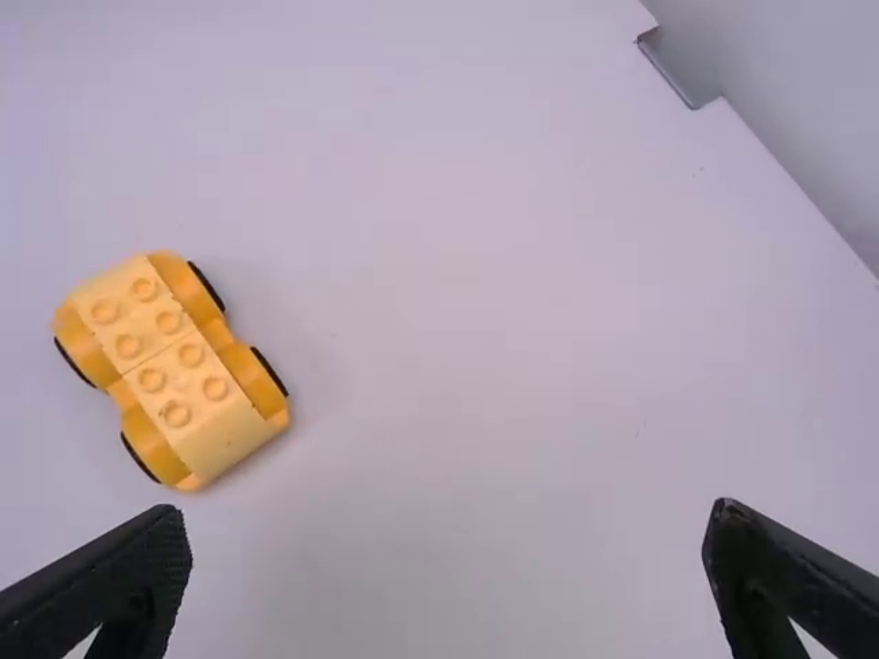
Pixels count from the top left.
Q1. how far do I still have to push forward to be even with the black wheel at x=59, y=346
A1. 11 centimeters.

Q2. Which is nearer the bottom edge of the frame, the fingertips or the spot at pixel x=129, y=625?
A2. The spot at pixel x=129, y=625.

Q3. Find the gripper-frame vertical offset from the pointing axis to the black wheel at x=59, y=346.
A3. 2 centimeters down.

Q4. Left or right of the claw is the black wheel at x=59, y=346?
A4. Left.

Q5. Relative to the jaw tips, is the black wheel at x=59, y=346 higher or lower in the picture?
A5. Higher.

